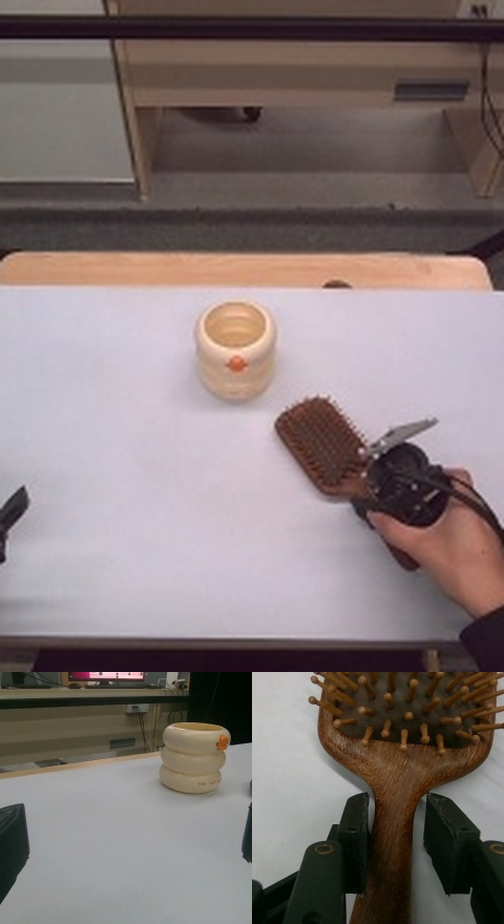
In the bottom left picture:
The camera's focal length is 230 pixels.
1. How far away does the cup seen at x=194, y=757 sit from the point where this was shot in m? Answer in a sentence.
I'd estimate 0.341 metres.
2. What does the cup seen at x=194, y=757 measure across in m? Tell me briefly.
0.100 metres, roughly.
